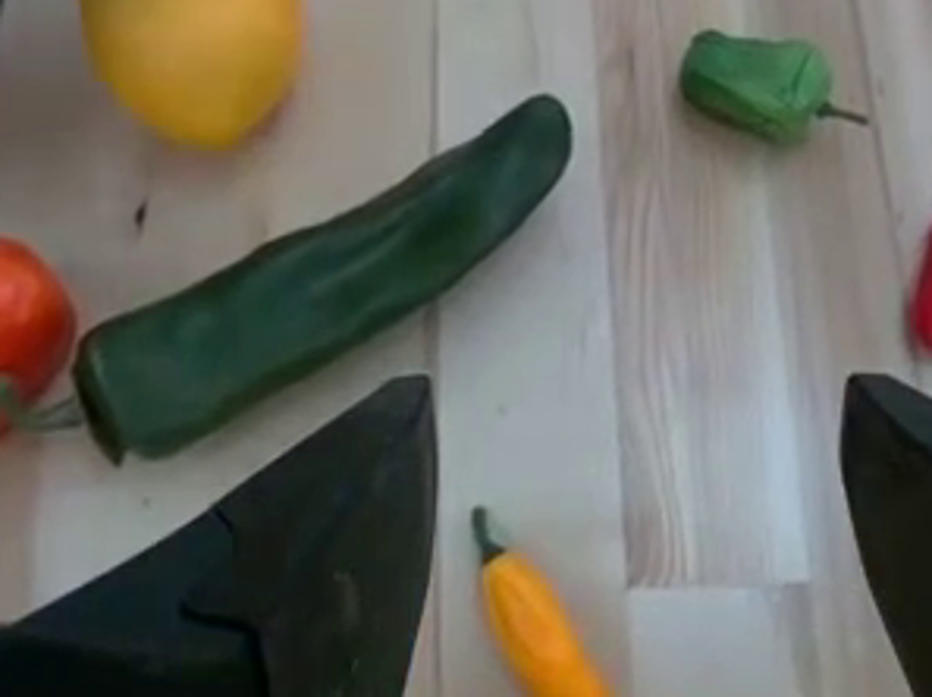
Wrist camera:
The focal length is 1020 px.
Operator: Seen from the wrist camera, is moving the small green pepper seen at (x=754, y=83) toward the dark green cucumber a move to the right or to the left?
Robot: left
Operator: Should the small green pepper go down or up in the frame in order to reach the dark green cucumber?
Robot: down
Operator: Quick check: is the dark green cucumber narrow enough for fingers that open to 7 centimeters?
Robot: yes
